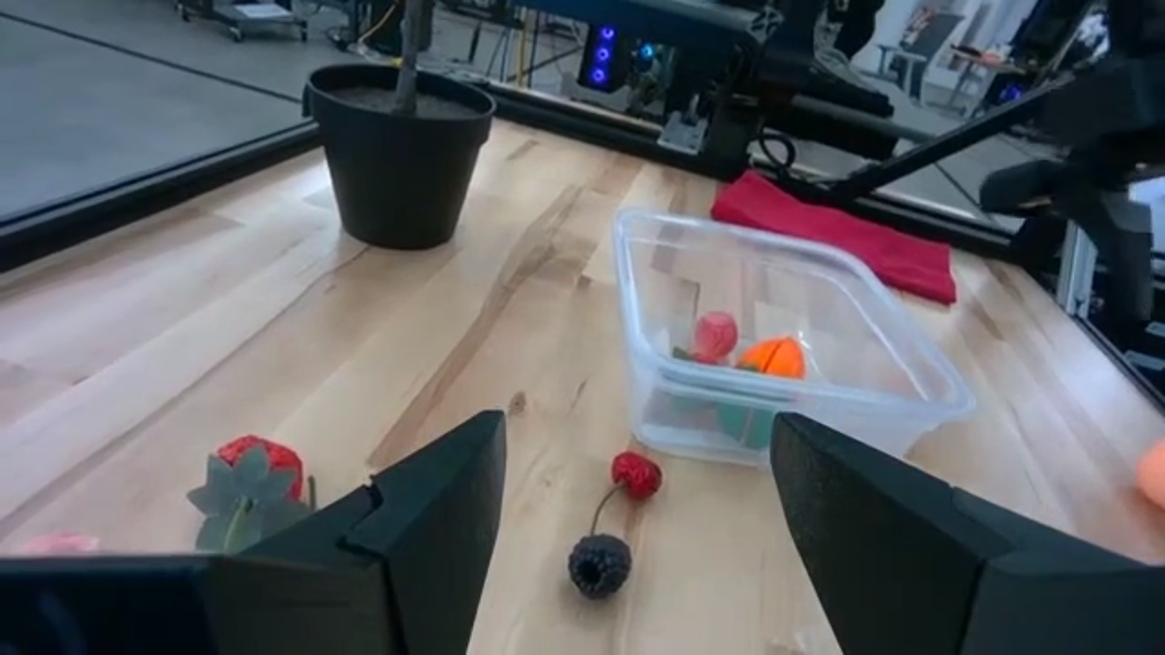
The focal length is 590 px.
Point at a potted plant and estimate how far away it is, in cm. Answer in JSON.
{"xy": [403, 119], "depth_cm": 34.6}
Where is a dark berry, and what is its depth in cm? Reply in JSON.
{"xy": [601, 555], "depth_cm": 22.5}
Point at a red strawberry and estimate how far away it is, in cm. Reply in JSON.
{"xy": [638, 473], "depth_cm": 26.8}
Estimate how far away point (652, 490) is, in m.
0.270
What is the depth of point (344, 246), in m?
0.399
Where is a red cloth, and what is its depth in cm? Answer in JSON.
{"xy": [907, 261], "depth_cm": 59.9}
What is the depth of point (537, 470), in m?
0.276
